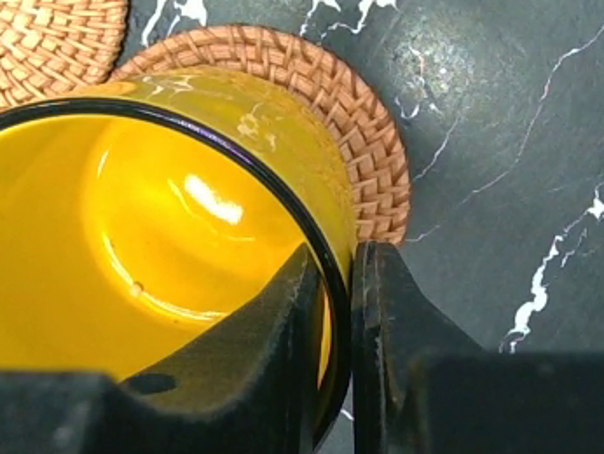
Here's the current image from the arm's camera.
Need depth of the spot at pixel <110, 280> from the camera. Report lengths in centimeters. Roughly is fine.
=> About 19 centimeters.
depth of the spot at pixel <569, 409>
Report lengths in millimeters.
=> About 32 millimeters.
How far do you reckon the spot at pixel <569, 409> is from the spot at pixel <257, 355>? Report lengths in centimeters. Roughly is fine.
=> About 6 centimeters.
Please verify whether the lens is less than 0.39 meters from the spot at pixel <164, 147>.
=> Yes.
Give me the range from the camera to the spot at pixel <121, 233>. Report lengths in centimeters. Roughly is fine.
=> About 19 centimeters.
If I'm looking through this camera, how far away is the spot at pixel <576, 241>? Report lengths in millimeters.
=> About 223 millimeters.
